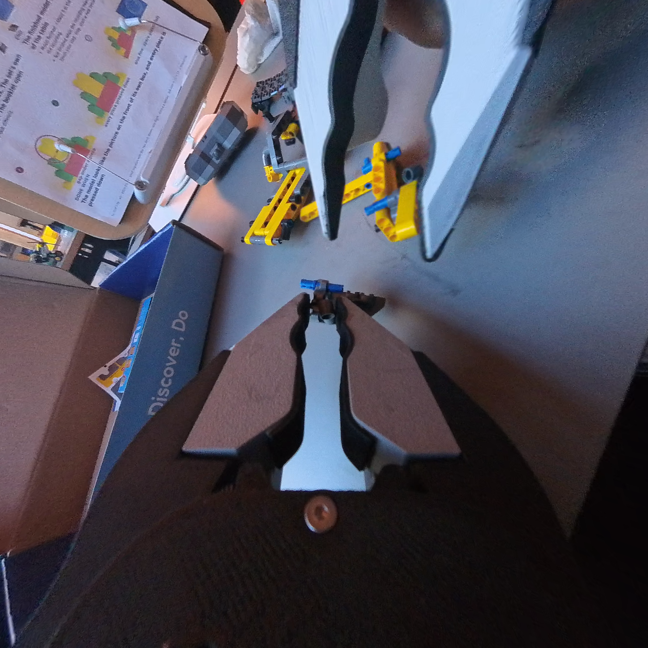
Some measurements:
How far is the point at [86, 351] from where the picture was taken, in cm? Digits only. 36.5
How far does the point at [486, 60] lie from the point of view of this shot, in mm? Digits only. 77
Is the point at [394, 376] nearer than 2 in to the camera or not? no
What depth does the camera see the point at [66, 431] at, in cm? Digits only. 33.5
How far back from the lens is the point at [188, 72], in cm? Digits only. 33.3
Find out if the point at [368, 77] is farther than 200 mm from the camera no
